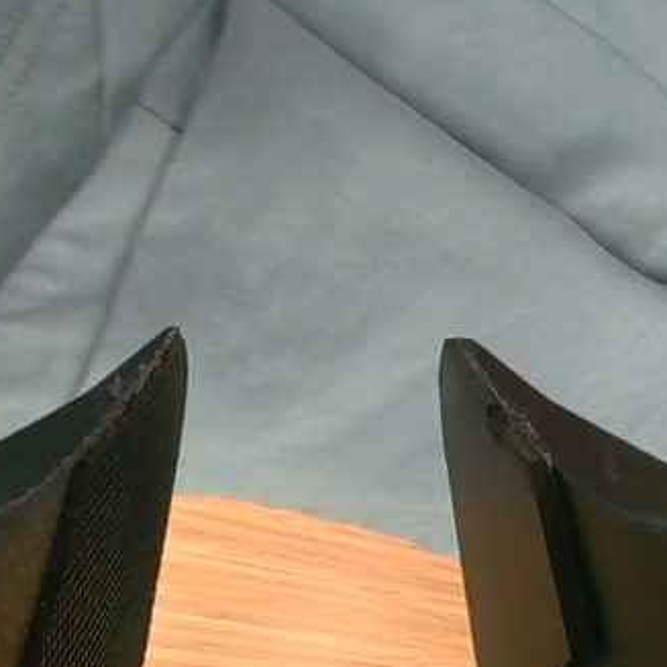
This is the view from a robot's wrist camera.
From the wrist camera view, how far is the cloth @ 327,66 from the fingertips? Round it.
roughly 8 centimeters
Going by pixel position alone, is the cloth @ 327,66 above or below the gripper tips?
above
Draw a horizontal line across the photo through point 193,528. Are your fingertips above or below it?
above
